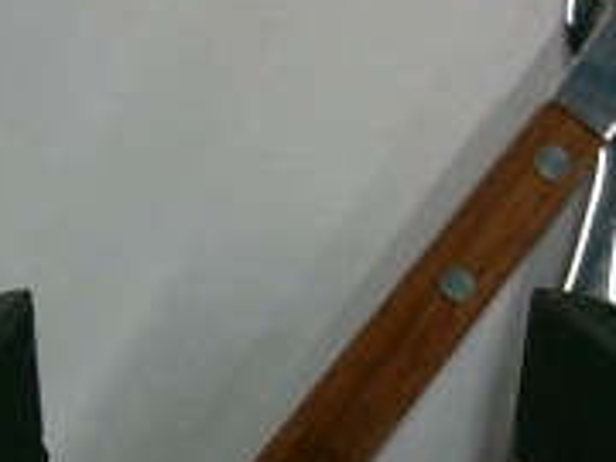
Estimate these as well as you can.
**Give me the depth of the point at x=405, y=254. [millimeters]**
~142 millimeters

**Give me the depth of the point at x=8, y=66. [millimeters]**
~137 millimeters

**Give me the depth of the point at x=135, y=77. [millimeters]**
~140 millimeters

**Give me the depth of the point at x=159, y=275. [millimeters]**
~136 millimeters

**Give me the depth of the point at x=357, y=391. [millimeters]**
~134 millimeters

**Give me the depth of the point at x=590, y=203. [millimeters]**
~148 millimeters

